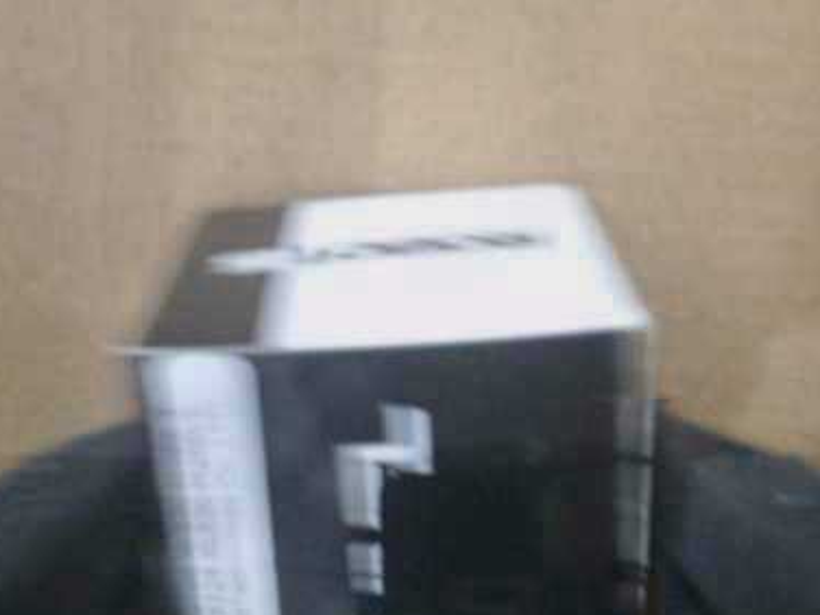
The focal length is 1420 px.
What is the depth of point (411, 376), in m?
0.122
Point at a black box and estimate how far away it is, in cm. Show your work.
Location: (395, 387)
Opposite edges: (169, 533), (647, 513)
Size in pixels = √((647 − 169)² + (533 − 513)²) = 478 px
Physical size ≈ 4.3 cm
Distance = focal length × physical size / size in pixels = 1420 × 4.3 / 478 = 12.8 cm
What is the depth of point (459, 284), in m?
0.132
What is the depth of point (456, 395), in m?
0.122
